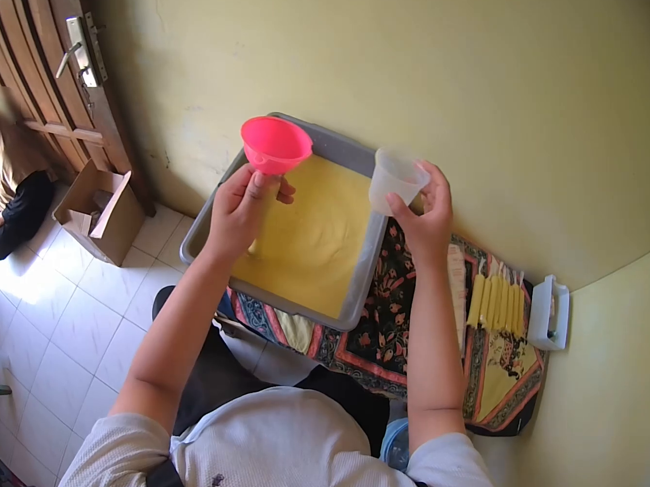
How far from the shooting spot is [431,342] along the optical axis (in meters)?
0.433

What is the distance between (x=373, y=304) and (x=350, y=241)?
14.1 centimetres

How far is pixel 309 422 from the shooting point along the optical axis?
405 millimetres

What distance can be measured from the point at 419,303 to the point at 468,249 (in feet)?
1.290

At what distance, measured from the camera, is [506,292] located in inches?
28.41

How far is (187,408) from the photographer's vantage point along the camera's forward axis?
0.494 meters

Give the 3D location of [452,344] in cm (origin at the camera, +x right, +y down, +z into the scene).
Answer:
(20.7, 15.5, 42.5)

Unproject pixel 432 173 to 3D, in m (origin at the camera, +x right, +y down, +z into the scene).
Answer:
(0.165, -0.107, 0.427)

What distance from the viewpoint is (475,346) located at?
647 mm

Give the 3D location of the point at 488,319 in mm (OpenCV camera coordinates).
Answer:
(426, 185, 669)

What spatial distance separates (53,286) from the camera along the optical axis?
0.977 m

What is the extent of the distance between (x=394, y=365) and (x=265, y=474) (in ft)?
1.261

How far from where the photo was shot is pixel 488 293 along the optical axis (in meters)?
0.695

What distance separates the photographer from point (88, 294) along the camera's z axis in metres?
1.014

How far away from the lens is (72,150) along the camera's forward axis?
3.021 ft

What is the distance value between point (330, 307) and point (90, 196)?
1.118 metres

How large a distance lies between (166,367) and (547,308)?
3.054ft

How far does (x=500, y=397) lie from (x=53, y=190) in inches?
86.63
